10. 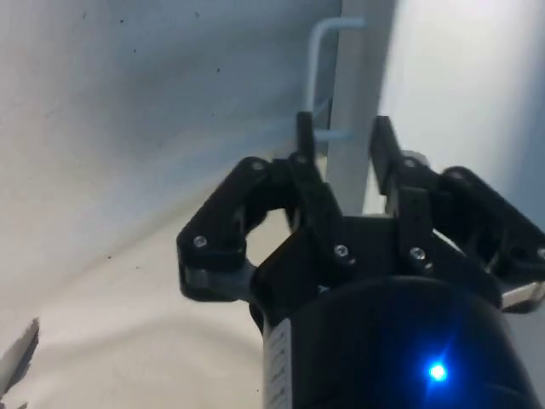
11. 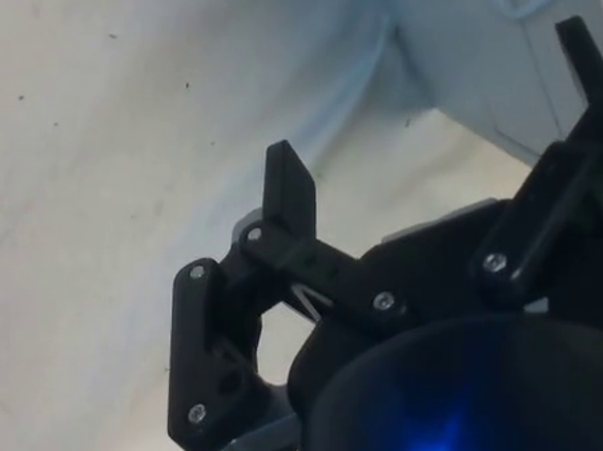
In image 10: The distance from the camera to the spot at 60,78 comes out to 0.42 m.
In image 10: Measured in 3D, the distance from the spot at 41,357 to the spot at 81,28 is 0.33 m.
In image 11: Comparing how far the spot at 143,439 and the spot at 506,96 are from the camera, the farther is the spot at 143,439.
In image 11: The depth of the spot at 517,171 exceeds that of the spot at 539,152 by 0.18 m.
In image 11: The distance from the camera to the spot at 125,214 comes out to 0.54 m.
